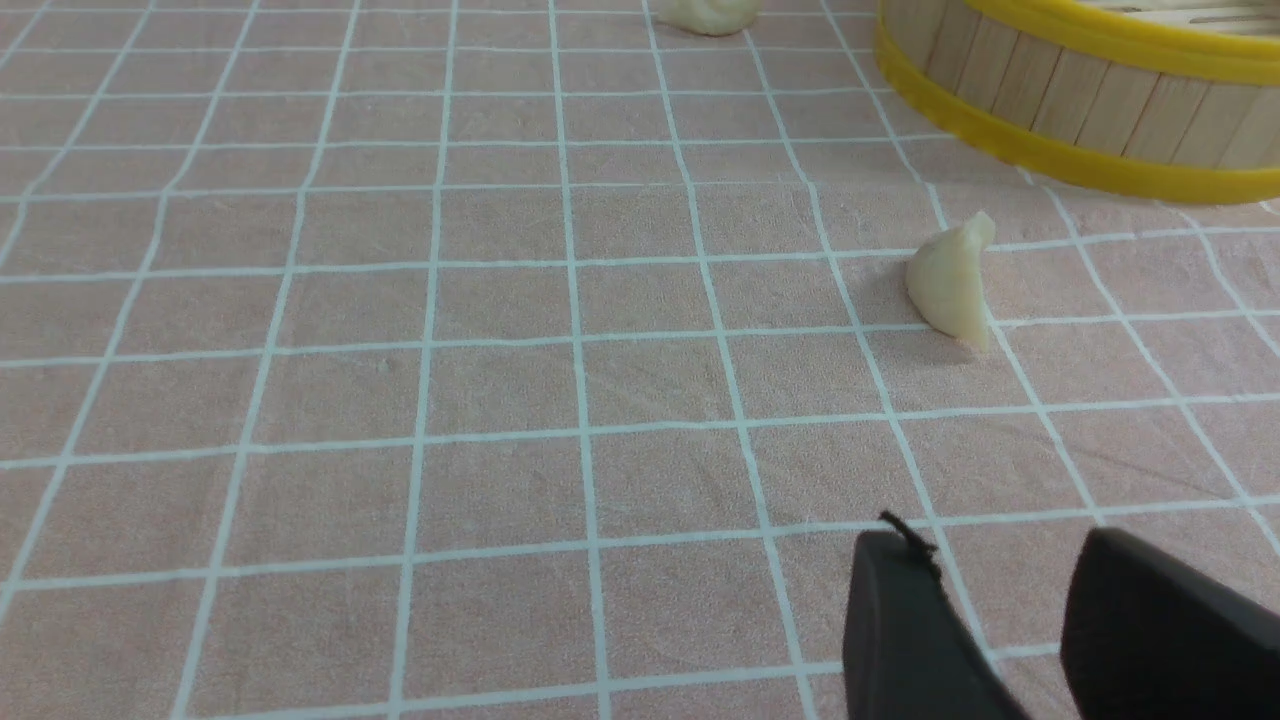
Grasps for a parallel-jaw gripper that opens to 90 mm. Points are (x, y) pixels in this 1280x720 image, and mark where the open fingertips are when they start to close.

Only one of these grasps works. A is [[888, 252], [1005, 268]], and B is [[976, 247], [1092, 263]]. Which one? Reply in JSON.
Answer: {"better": "A", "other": "finger_hits_object"}

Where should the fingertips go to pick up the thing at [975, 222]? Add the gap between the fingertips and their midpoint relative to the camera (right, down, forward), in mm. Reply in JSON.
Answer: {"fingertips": [[881, 255], [1014, 270]], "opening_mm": 48, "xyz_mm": [110, -39, 329]}

